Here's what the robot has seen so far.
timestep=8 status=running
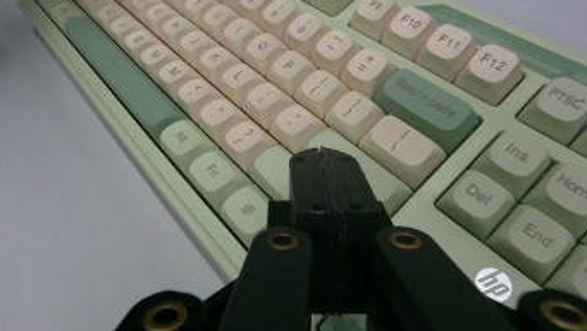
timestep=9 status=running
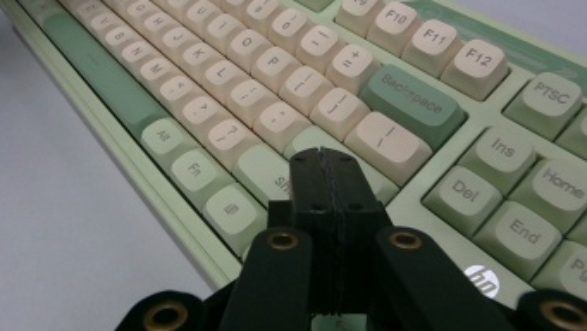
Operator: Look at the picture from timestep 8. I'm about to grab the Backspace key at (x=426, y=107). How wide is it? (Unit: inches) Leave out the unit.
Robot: 0.7
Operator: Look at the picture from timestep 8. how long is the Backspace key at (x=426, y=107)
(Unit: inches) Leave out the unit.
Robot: 1.4
